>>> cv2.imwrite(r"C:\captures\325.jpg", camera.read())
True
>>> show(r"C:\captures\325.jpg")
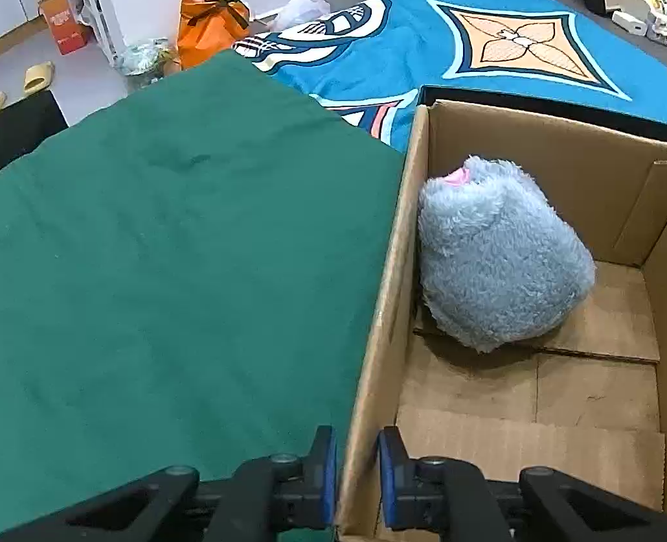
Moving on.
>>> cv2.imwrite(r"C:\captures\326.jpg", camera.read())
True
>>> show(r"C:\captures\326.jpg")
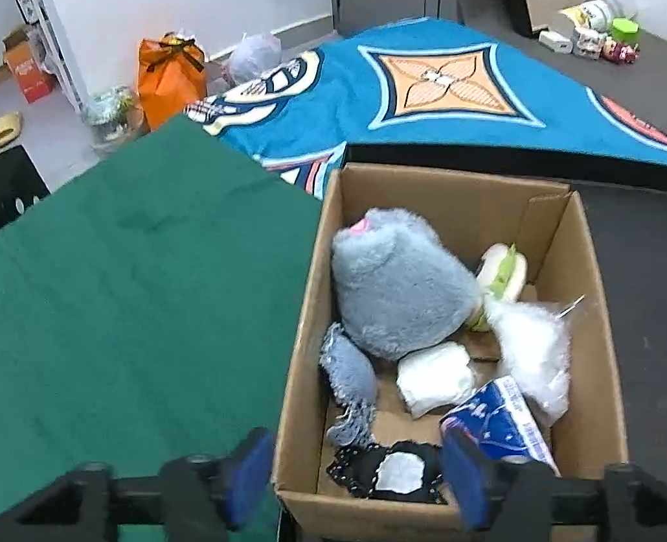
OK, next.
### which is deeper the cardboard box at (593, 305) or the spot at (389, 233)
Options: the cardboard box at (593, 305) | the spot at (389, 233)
the spot at (389, 233)

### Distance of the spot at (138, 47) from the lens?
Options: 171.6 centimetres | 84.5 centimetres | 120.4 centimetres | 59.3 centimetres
120.4 centimetres

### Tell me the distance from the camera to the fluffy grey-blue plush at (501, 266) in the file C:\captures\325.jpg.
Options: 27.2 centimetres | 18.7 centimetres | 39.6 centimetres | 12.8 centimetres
18.7 centimetres

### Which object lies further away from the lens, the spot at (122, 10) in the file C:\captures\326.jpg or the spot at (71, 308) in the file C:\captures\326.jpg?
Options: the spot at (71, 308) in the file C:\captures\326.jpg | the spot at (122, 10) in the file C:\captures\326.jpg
the spot at (122, 10) in the file C:\captures\326.jpg

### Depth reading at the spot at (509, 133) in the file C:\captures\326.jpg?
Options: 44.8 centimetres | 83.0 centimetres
44.8 centimetres

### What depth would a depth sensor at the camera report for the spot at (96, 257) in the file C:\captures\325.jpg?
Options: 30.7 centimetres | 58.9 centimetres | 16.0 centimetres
30.7 centimetres

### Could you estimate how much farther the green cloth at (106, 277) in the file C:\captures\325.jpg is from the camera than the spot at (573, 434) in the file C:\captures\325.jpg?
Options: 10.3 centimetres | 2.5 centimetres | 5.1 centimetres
10.3 centimetres

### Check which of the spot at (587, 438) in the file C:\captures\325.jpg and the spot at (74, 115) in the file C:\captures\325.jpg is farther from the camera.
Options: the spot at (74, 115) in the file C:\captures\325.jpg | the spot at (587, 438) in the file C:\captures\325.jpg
the spot at (74, 115) in the file C:\captures\325.jpg

